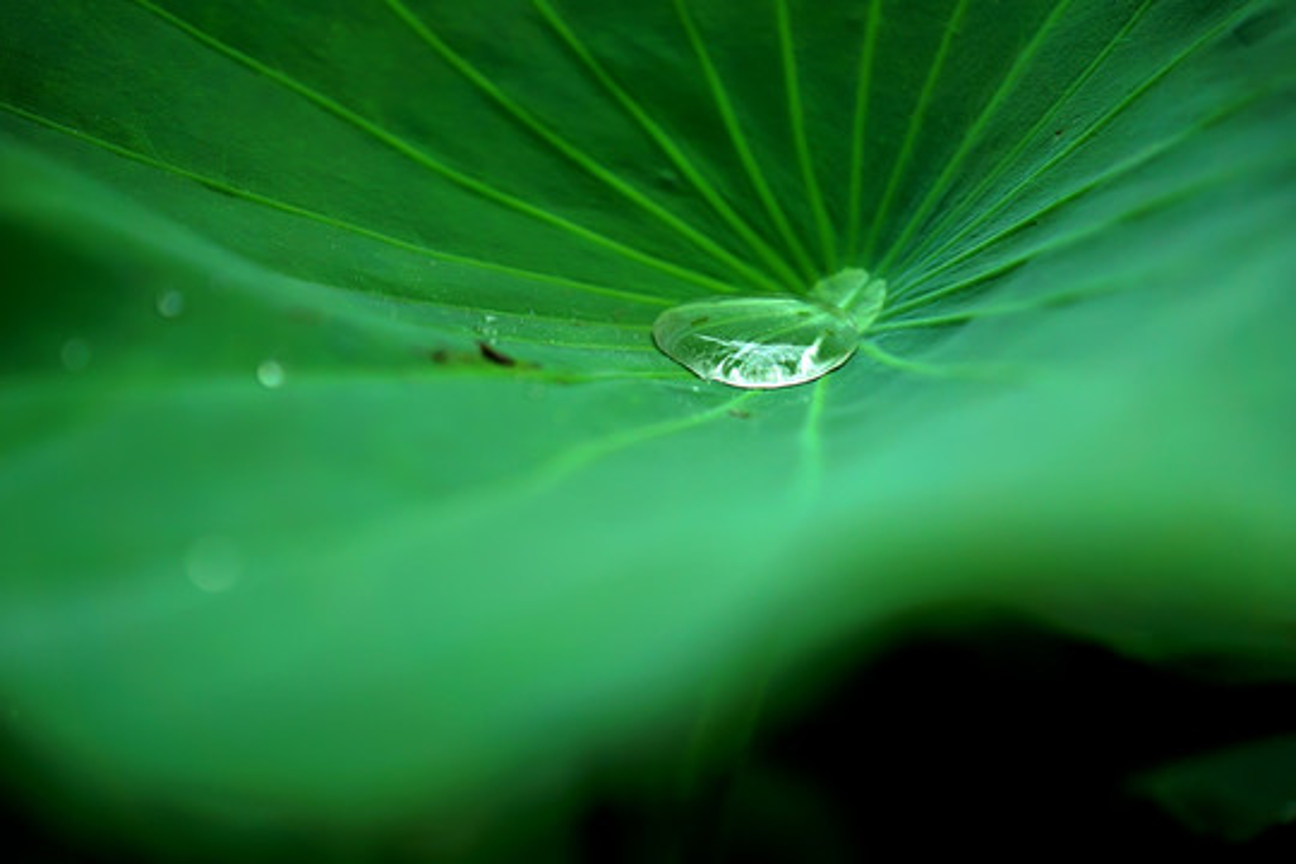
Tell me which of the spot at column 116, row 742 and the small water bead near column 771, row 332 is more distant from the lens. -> small water bead near column 771, row 332
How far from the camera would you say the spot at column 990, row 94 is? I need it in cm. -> 24.8
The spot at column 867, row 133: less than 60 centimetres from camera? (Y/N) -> Y
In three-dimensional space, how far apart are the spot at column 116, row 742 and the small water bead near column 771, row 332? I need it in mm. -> 119
